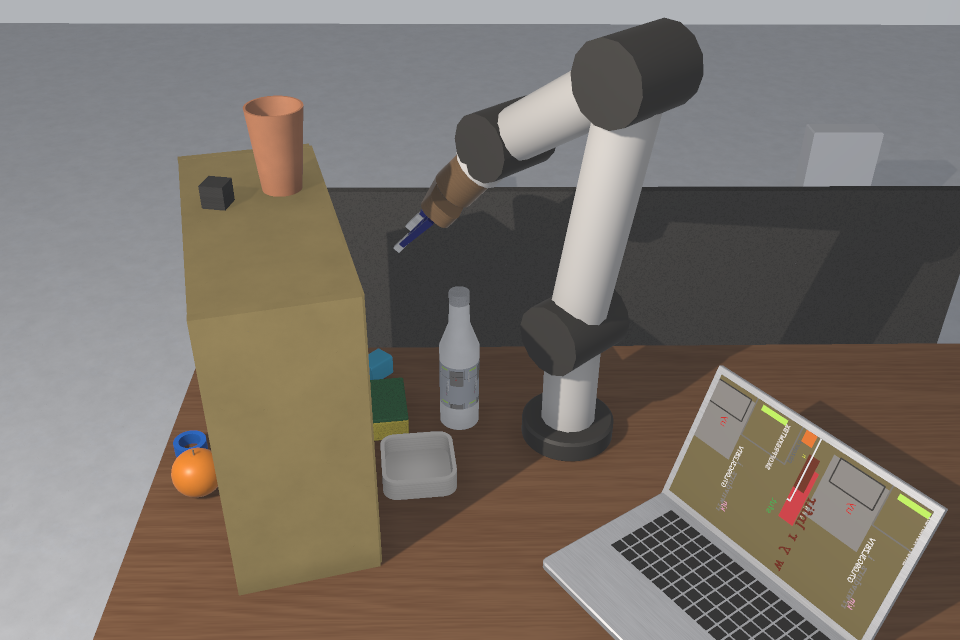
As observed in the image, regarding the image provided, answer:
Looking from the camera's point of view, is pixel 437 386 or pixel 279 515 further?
pixel 437 386

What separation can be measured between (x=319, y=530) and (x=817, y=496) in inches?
24.06

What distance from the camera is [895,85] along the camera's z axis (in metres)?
4.784

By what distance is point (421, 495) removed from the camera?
133.8cm

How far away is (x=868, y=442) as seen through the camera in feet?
4.760

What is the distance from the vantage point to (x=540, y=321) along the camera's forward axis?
1316 millimetres

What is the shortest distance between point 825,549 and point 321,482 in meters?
0.613

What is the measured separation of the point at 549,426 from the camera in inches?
55.93

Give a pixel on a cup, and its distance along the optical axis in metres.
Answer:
(277, 142), 1.163 metres

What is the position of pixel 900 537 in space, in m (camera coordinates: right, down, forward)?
(0.479, 0.248, 1.086)

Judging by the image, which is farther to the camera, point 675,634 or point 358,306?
point 675,634

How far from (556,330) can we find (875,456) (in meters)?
0.537

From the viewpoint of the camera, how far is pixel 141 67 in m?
4.903

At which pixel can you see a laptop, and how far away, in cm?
(754,535), 122.7 cm

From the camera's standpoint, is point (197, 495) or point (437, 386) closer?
point (197, 495)

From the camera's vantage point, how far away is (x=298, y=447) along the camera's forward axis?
1.094m

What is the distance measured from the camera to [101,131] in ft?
13.728

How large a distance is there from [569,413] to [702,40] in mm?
4489

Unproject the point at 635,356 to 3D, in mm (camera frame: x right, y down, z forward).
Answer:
(267, 63, 1634)
